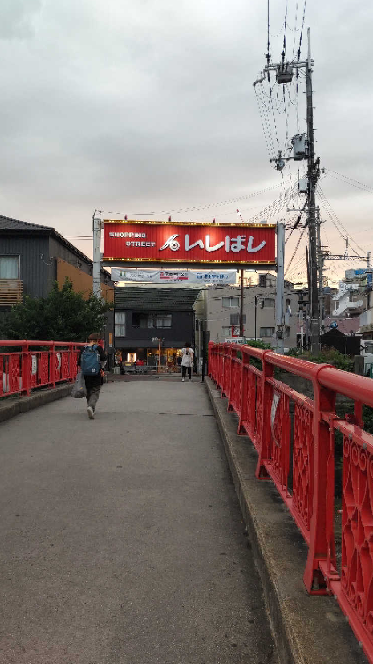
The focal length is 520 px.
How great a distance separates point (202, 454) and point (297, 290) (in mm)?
55600

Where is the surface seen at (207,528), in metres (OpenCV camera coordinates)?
(0.17, 1.52, 3.98)

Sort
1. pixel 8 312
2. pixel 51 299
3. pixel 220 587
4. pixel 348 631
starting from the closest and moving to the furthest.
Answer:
pixel 348 631 < pixel 220 587 < pixel 51 299 < pixel 8 312

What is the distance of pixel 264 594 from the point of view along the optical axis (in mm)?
2881

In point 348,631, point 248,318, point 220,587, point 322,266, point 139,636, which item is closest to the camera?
point 348,631

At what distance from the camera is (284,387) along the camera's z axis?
11.6 feet

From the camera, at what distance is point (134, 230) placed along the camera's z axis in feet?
91.3

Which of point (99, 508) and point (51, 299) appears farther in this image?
point (51, 299)

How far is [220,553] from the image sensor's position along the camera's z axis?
351 centimetres

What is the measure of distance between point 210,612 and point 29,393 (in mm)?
8671

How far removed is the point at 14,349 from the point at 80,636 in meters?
15.7

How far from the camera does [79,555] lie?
3.41 m

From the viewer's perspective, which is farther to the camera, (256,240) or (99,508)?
(256,240)

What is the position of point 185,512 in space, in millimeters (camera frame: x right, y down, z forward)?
(-4, 1518, 4320)

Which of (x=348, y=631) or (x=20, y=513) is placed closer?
(x=348, y=631)

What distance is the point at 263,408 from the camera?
4.28 metres

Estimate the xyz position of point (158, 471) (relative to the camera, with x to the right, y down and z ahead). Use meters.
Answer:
(-0.31, 1.51, 5.55)

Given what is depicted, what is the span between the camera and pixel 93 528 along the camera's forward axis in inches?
154

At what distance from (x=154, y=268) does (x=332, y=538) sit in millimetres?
26680

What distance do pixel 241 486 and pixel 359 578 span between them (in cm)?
245

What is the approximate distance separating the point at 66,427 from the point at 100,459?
89.1 inches

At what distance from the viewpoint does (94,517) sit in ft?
13.6

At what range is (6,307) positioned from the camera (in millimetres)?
27740
